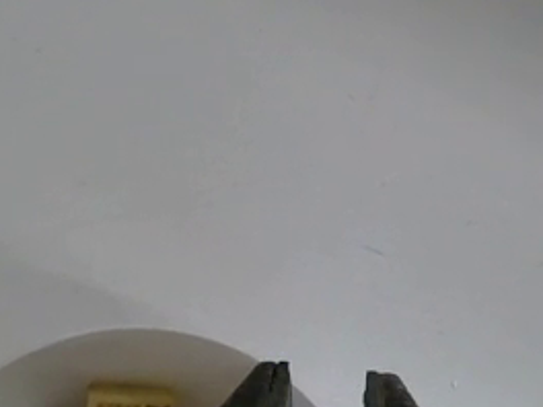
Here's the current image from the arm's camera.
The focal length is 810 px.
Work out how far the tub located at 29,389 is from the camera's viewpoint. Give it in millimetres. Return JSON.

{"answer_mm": 275}

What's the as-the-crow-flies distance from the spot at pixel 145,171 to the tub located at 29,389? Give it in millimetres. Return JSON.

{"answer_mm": 154}

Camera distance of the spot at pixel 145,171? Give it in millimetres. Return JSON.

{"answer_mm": 407}

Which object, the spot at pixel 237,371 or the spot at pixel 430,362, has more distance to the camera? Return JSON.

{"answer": "spot at pixel 430,362"}

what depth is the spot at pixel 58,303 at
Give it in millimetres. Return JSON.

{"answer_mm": 360}

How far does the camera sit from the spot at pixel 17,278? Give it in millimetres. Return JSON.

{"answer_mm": 360}

